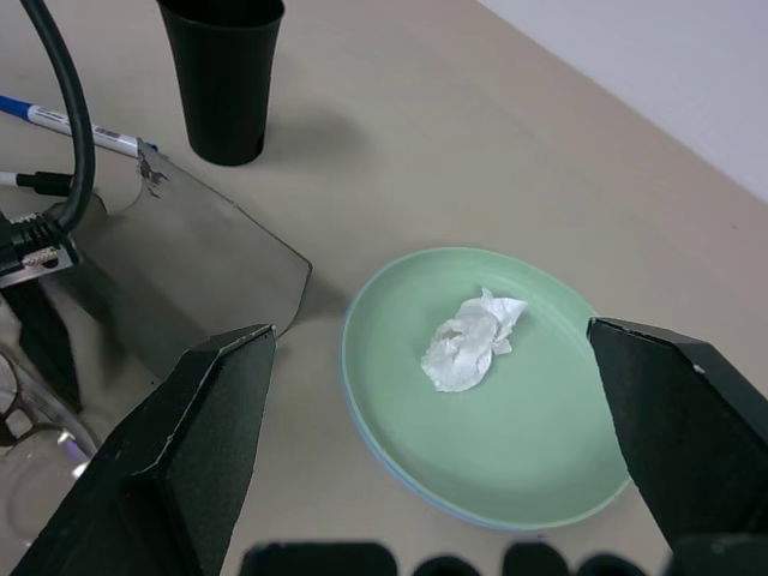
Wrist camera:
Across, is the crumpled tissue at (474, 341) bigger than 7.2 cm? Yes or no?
No
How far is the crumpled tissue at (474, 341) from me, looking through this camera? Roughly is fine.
About 31 cm
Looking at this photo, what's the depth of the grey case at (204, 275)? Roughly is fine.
About 31 cm
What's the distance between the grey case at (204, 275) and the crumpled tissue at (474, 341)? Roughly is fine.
About 18 cm
